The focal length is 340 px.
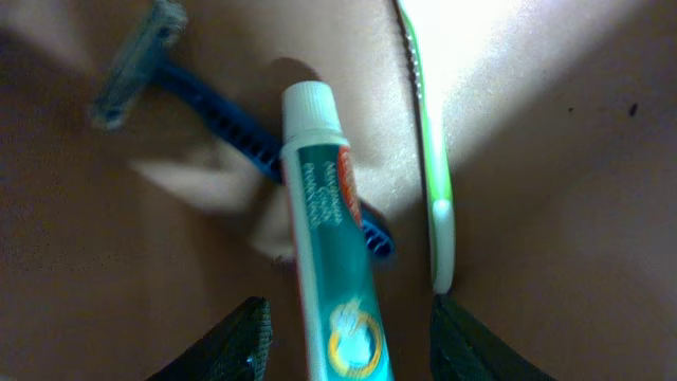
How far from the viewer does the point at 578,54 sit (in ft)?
0.370

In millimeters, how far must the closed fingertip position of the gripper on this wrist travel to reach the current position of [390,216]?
55

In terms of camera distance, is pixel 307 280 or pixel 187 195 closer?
pixel 307 280

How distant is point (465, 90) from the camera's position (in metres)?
0.118

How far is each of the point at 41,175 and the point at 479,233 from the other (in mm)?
173

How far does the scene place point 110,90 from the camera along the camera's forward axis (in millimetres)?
106

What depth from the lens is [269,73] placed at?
115 mm

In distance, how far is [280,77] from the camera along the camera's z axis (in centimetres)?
11.5

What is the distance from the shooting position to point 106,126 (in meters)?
0.110

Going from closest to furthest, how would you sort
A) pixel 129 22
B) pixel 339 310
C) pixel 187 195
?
1. pixel 339 310
2. pixel 129 22
3. pixel 187 195

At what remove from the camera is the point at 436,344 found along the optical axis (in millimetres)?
88

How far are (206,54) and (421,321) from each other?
14.6 centimetres

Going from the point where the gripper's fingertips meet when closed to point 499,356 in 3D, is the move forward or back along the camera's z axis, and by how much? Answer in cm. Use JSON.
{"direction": "back", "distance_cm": 3.4}

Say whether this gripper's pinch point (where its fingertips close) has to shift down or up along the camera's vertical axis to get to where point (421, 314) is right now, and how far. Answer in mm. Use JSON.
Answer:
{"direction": "down", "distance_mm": 26}

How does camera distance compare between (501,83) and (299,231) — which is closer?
(299,231)

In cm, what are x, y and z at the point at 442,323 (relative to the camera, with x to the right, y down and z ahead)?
(2.4, 3.2, 8.2)

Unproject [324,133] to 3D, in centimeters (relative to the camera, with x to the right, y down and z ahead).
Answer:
(-0.5, -1.7, 10.1)

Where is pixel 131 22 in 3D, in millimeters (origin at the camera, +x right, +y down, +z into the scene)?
(-66, -53, 107)

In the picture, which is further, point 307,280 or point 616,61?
point 616,61

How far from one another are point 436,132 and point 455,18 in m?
0.036

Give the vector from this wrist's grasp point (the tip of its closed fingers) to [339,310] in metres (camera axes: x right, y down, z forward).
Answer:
(0.001, -0.003, -0.008)

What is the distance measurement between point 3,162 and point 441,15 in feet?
0.540

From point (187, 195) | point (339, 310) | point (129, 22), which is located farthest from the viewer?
point (187, 195)

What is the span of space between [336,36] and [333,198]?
0.054 meters

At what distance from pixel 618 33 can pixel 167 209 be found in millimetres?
170

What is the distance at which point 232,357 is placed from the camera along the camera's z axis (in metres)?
0.069

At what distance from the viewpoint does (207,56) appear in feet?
0.368
